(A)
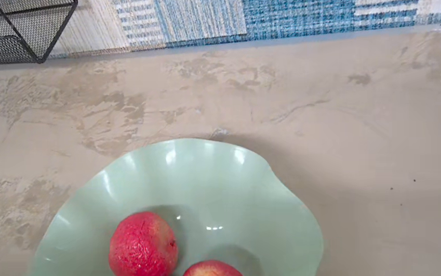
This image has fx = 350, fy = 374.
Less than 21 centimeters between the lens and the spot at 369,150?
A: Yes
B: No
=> B: No
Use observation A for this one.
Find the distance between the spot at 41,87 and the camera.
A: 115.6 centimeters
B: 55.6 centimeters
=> B: 55.6 centimeters
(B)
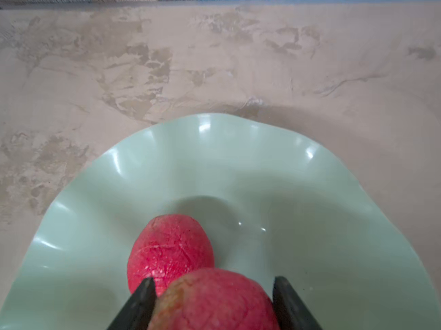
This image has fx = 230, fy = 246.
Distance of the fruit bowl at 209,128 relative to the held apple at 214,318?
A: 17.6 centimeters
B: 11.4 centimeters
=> B: 11.4 centimeters
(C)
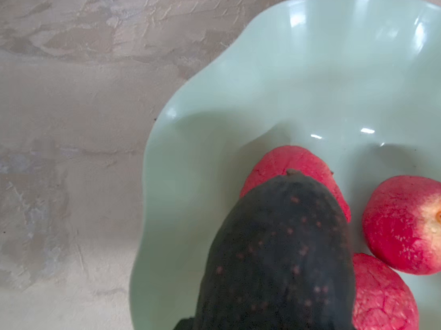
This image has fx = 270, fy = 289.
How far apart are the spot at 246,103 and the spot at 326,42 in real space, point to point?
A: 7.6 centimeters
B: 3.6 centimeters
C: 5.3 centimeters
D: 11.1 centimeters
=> C: 5.3 centimeters
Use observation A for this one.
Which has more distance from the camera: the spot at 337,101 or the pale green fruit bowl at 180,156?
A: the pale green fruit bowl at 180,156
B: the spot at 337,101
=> B: the spot at 337,101
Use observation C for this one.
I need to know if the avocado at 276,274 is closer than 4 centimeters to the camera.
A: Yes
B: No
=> B: No
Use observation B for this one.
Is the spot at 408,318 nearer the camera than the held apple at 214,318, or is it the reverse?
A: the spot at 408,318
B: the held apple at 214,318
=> B: the held apple at 214,318
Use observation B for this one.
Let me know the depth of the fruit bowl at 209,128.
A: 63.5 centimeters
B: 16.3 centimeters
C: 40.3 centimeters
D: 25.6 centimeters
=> B: 16.3 centimeters
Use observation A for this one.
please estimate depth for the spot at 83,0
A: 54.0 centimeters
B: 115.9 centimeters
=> A: 54.0 centimeters
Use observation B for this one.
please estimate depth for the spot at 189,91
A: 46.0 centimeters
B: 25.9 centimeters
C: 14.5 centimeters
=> B: 25.9 centimeters
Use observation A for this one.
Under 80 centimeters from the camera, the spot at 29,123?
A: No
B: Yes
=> B: Yes
